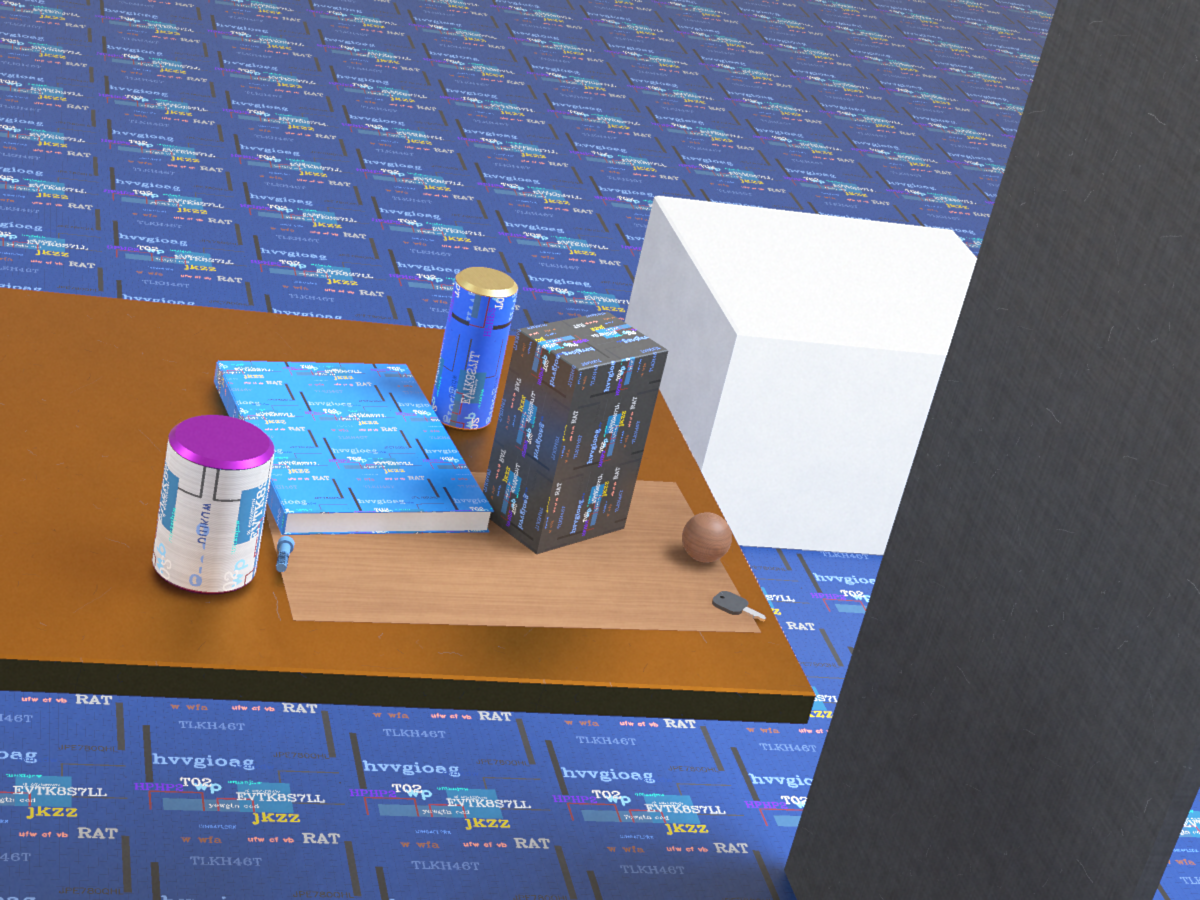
the can at (473,348) depth value: 1.8 meters
lens-to-ball at (706,537) distance: 1.7 meters
depth reading for the book at (353,449): 1.7 meters
pixel (645,373) vs pixel (46,276) nearer: pixel (645,373)
distance from camera to pixel (490,501): 1.7 meters
more distant: pixel (524,321) or pixel (221,708): pixel (524,321)
